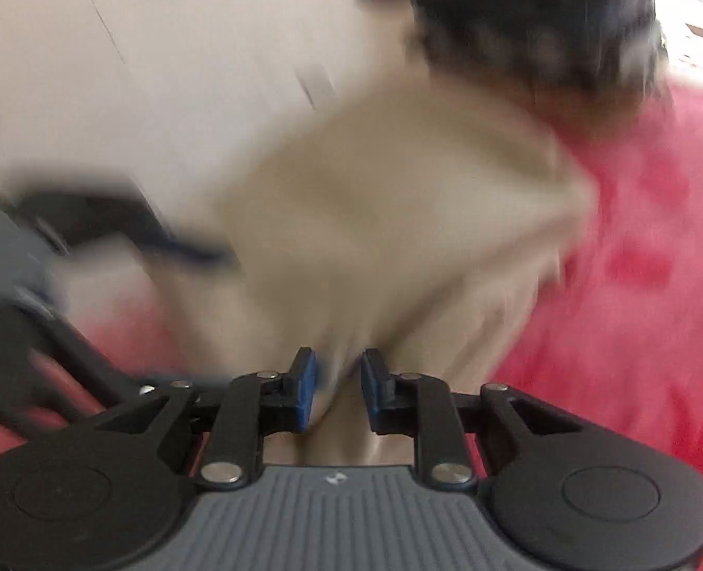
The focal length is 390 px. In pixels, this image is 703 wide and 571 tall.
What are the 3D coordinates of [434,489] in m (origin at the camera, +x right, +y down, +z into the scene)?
(0.014, 0.033, 0.056)

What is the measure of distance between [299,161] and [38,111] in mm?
908

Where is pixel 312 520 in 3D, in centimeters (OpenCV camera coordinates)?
(-0.5, 3.4, 4.8)

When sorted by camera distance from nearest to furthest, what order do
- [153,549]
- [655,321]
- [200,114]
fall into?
[153,549], [655,321], [200,114]

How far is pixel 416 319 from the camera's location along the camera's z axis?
17.5 cm

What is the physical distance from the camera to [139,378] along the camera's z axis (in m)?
0.138

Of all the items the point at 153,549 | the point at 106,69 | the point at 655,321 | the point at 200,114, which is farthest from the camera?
the point at 200,114

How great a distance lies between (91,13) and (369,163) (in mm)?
949

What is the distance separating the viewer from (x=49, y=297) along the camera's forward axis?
0.430 feet

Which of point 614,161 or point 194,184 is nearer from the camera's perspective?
point 614,161

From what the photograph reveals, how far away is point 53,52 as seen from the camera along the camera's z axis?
0.603 meters

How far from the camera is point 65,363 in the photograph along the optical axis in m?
0.121

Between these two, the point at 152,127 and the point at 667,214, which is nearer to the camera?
the point at 667,214

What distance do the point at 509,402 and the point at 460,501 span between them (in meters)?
0.036

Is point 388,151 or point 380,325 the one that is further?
point 388,151

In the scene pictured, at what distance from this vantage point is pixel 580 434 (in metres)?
0.064

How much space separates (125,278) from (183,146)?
0.417 meters

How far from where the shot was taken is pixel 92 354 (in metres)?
0.129

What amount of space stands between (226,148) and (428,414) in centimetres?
110.8

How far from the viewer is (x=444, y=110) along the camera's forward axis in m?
0.238

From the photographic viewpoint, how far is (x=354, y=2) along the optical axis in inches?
39.99

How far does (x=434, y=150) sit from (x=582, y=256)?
0.112m

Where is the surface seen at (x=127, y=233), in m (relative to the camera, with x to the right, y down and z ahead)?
(-0.123, -0.028, 0.188)
